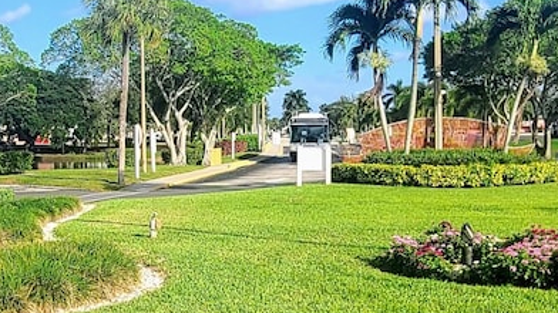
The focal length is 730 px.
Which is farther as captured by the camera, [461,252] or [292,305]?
[461,252]

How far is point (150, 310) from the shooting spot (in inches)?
268

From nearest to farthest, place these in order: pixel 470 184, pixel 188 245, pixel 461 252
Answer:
pixel 461 252, pixel 188 245, pixel 470 184

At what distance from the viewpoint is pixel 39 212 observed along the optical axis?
14224 millimetres

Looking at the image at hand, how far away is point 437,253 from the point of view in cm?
844

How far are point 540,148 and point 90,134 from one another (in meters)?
34.8

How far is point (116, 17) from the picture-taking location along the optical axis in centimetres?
2622

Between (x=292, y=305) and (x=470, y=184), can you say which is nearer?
(x=292, y=305)

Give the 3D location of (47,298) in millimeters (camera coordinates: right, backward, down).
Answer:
(-2218, -6992, 1357)

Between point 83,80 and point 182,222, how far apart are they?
4473cm

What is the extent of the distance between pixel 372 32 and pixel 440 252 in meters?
17.6

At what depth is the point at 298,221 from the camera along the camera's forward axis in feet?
43.5

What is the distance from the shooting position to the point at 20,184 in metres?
29.6

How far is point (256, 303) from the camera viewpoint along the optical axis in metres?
6.93

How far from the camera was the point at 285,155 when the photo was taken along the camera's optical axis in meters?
63.6

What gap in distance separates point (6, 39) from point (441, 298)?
4484 centimetres

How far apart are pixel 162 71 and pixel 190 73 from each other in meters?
1.69

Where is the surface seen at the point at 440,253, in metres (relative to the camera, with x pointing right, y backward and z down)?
(1.87, -8.51, 1.13)

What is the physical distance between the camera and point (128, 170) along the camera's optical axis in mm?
36748

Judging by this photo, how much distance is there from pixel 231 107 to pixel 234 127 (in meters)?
21.1

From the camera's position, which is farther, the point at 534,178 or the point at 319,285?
the point at 534,178

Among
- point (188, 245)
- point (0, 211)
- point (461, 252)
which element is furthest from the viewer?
point (0, 211)

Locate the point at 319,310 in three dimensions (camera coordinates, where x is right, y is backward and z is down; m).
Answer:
(0.37, -6.62, 1.40)
